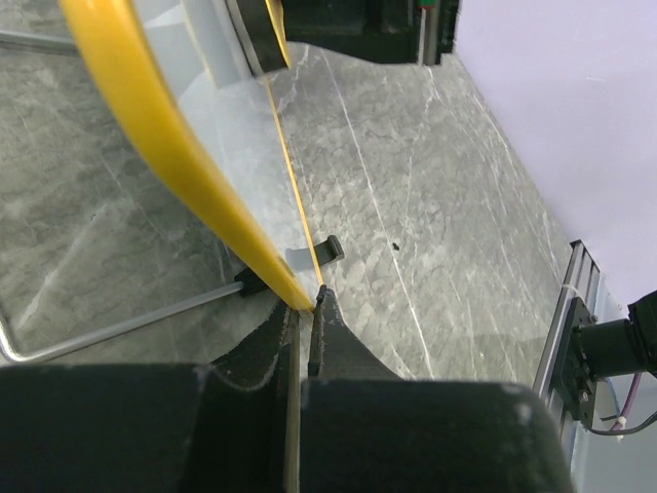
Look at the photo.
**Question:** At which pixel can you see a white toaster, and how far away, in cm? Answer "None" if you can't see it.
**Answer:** None

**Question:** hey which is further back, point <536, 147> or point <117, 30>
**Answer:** point <536, 147>

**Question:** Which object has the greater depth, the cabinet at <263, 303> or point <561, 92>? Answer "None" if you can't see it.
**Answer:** None

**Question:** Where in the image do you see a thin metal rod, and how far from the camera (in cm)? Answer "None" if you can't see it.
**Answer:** <123, 324>, 18.0 cm

